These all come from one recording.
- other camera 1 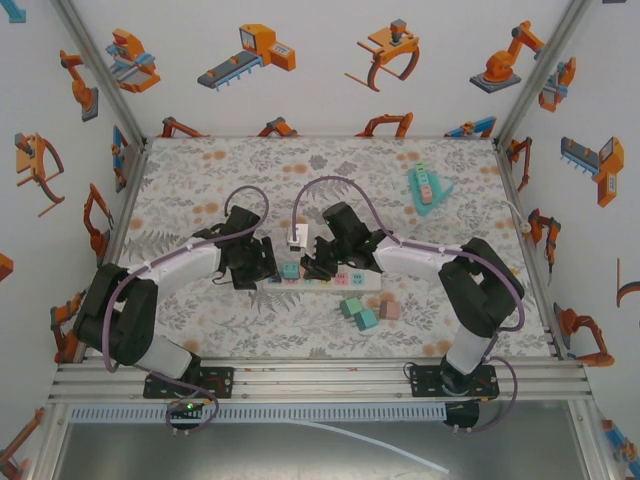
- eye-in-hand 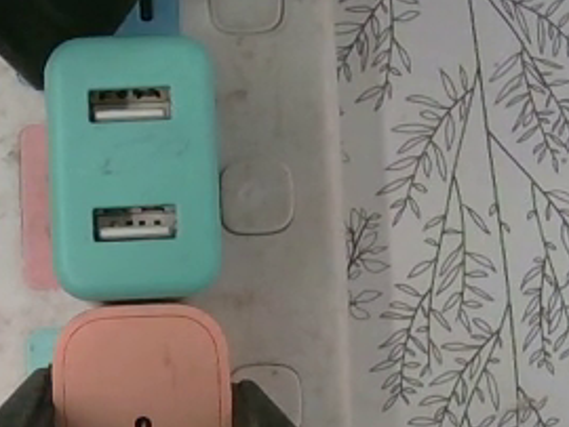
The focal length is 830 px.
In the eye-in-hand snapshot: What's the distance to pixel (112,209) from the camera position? around 12.2cm
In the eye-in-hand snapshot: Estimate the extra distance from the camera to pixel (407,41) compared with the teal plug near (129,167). around 9.1cm
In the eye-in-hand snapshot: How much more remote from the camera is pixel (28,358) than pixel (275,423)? around 4.4cm
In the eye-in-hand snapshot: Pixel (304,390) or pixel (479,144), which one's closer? pixel (304,390)
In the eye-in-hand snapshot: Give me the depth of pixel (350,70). around 21.0cm
